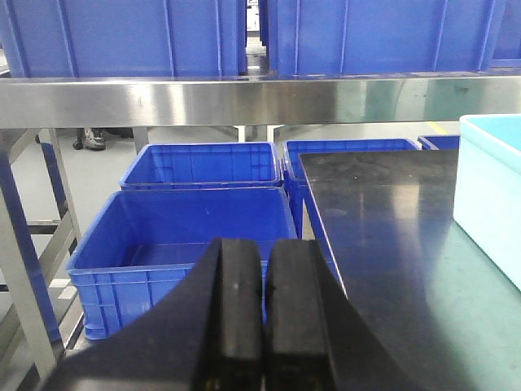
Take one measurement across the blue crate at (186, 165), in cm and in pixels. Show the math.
Real span ~ 42.2 cm
Opposite edges: (129, 167), (278, 164)
Span in pixels = sqrt((278 - 129)**2 + (167 - 164)**2) = 149 px
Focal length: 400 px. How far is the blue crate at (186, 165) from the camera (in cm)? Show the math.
Distance from the camera = focal length * real span / span in pixels = 400 * 42.2 / 149 = 113.3 cm
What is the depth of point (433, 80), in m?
0.56
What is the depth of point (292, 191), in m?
1.09
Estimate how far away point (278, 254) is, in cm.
10.5
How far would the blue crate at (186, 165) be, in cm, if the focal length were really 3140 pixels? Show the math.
Distance from the camera = focal length * real span / span in pixels = 3140 * 42.2 / 149 = 889.3 cm
